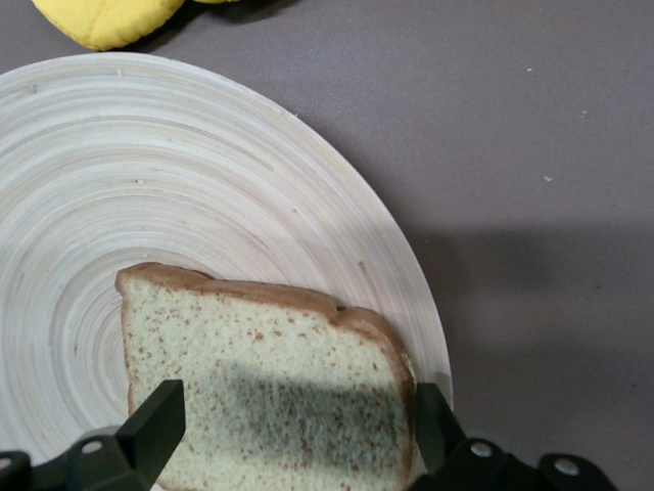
- Is it a move to the right to line the TCP up with the slice at (266, 372)? Return JSON.
- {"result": false}
- How far must the end effector travel sideways and vertically to aim directly at the plate at (153, 205) in centimetres? Return JSON. Count right and down as positive.
- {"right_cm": -7.2, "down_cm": -7.7}
- would 7.8cm of forward travel leave the gripper short of the plate at (153, 205)
Return JSON.
- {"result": false}
